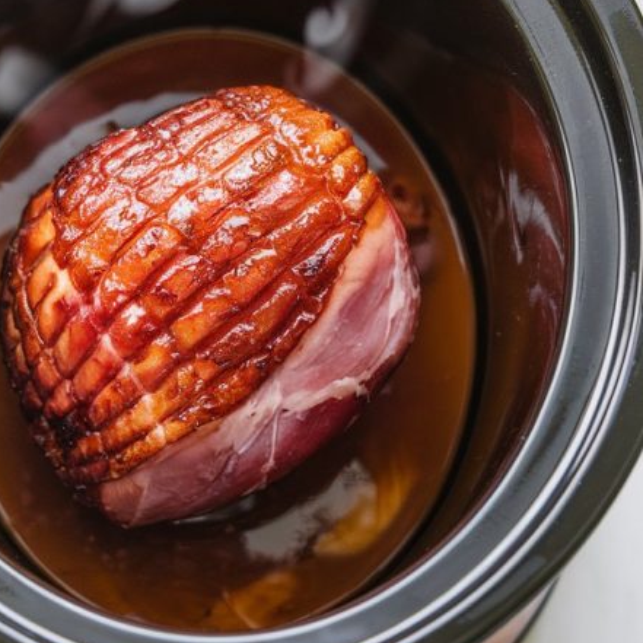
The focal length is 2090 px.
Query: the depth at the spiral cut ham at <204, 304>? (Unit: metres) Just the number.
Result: 0.750
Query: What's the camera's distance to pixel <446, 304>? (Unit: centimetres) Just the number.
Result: 84.6
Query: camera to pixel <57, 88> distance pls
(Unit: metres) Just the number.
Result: 0.872
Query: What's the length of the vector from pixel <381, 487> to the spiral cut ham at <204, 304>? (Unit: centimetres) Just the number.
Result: 12.0
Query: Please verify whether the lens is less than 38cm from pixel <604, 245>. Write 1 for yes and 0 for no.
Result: 0
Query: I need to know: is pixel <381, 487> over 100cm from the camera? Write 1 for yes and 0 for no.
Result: 0
